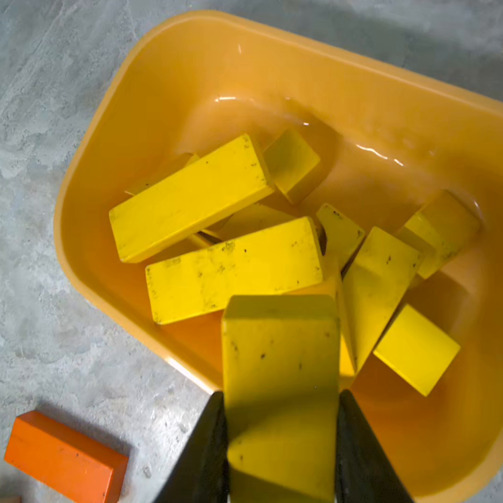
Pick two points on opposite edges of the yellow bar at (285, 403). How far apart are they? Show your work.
Real span ≈ 2.8 cm
Opposite edges: (224, 403), (338, 403)
Apparent span = 338 - 224 = 114 px
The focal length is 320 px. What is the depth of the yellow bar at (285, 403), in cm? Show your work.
Distance = focal length · real span / apparent span = 320 · 2.8 / 114 = 7.9 cm
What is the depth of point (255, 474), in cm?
8.0
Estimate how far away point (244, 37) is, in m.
0.173
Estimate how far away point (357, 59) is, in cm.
15.4
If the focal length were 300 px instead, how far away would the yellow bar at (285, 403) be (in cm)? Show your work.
Distance = focal length · real span / apparent span = 300 · 2.8 / 114 = 7.4 cm
